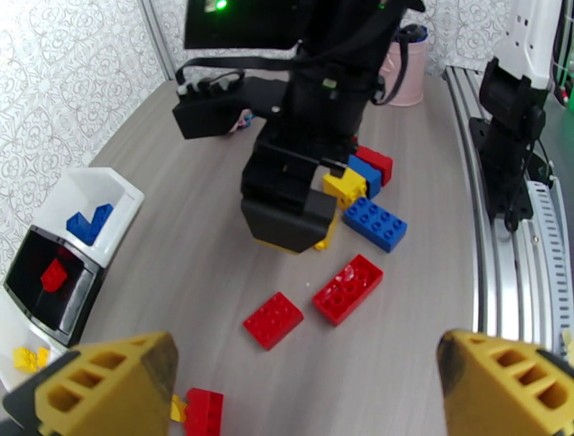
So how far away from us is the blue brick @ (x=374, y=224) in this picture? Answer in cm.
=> 30.3
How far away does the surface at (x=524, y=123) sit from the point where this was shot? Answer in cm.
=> 25.1
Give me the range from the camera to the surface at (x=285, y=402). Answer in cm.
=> 22.2
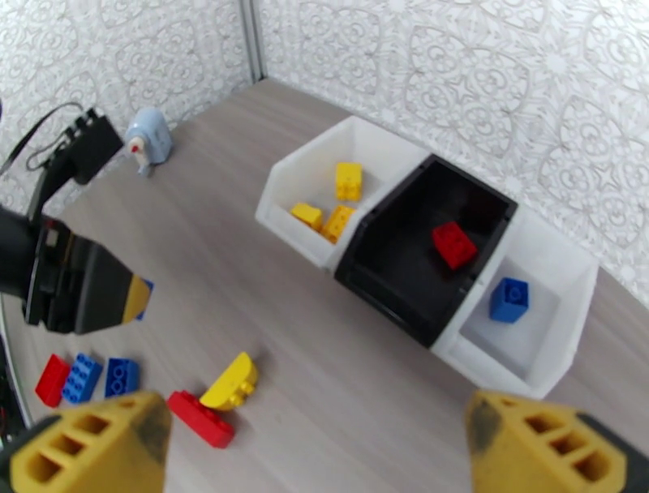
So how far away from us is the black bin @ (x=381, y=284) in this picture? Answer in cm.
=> 31.3
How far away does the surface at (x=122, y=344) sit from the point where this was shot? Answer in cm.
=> 32.9
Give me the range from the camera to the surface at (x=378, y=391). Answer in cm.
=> 29.6
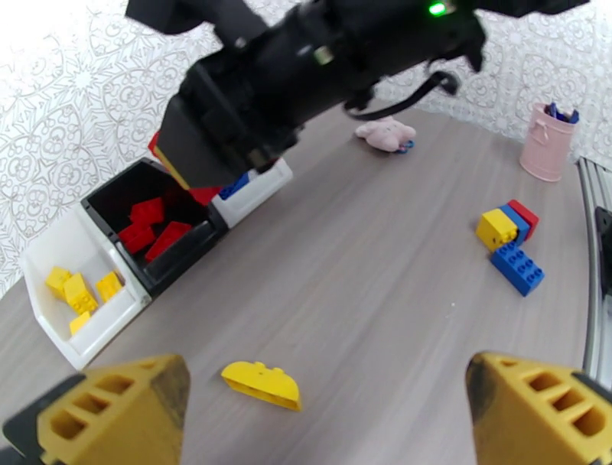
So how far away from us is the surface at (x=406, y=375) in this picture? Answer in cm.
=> 24.3
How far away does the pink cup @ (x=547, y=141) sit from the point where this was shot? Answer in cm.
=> 40.5
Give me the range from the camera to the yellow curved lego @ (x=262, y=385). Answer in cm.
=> 21.5
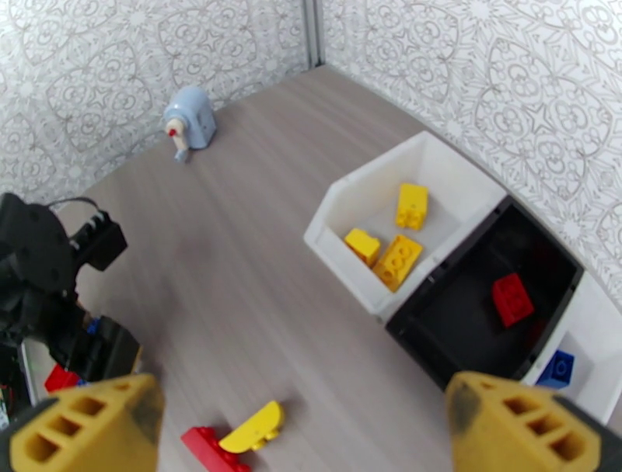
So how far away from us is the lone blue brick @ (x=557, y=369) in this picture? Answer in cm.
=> 21.2
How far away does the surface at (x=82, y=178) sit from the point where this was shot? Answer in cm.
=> 51.0
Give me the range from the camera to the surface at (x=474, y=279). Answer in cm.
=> 31.5
